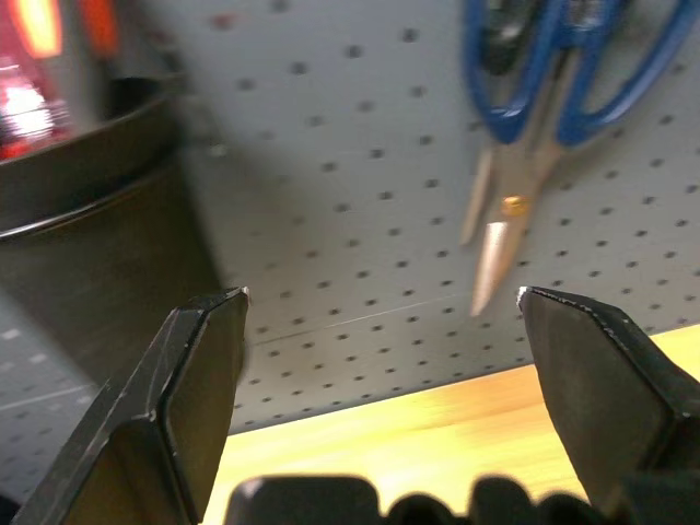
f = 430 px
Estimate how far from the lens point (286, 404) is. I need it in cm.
33.2 cm
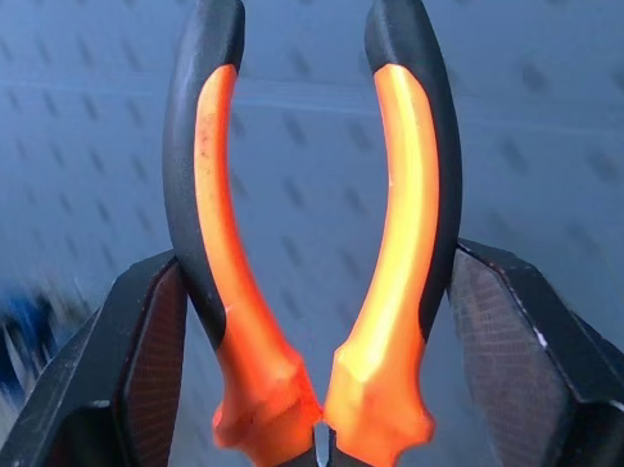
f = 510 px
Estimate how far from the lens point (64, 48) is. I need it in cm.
19.4 cm
